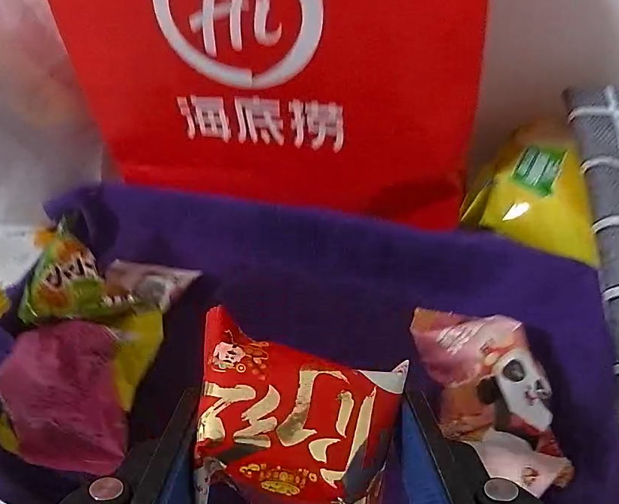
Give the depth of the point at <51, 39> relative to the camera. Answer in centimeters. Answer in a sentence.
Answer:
In camera coordinates, the point at <51, 39> has a depth of 26.4 centimeters.
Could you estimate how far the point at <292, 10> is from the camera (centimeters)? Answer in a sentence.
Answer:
From the viewpoint of this photo, the point at <292, 10> is 18.2 centimeters away.
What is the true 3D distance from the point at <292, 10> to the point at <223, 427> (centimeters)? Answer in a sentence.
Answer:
The real-world distance between the point at <292, 10> and the point at <223, 427> is approximately 16.9 centimeters.
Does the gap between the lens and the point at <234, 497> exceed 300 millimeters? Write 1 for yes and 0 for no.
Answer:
0
